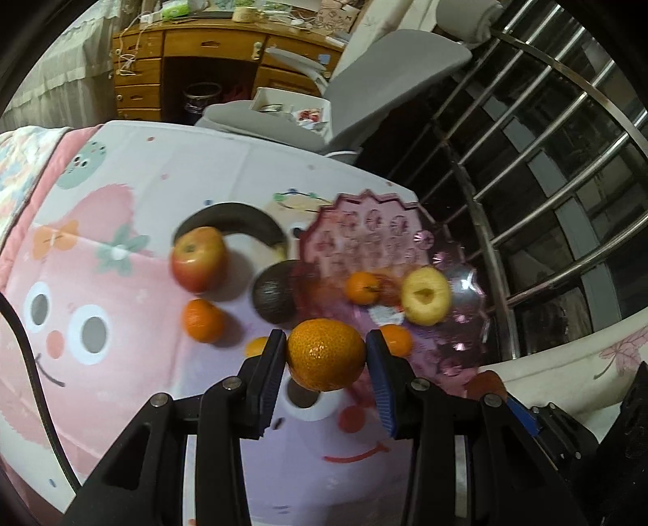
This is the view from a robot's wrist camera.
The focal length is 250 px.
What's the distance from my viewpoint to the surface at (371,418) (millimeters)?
251 millimeters

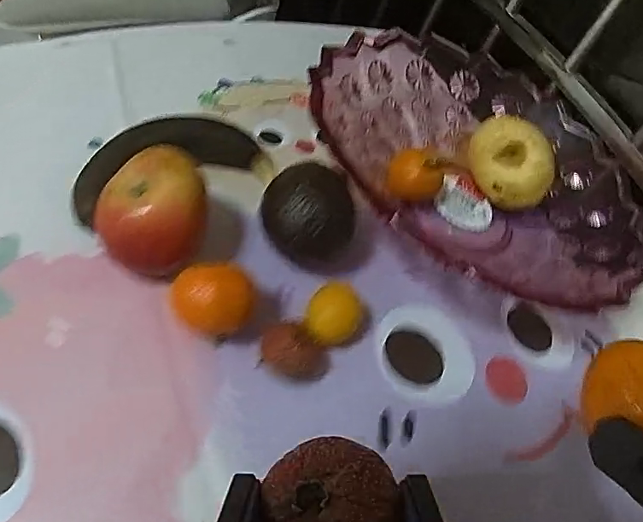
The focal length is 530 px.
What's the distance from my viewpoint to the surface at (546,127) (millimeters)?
430 millimeters

